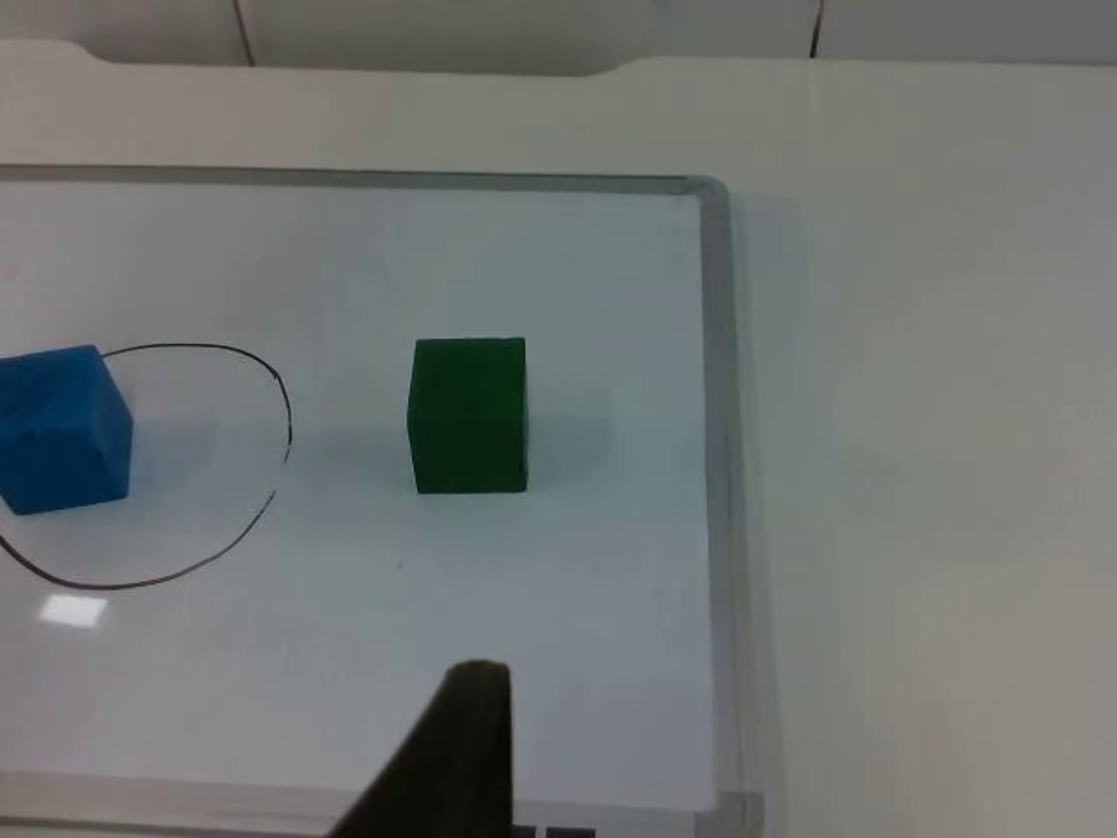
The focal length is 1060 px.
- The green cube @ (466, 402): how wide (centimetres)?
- 4.9 centimetres.
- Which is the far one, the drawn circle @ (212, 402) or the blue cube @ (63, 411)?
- The drawn circle.
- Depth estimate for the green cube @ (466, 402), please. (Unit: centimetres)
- 43.8 centimetres.
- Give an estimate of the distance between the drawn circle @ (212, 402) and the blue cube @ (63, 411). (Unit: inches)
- 3.2 inches.
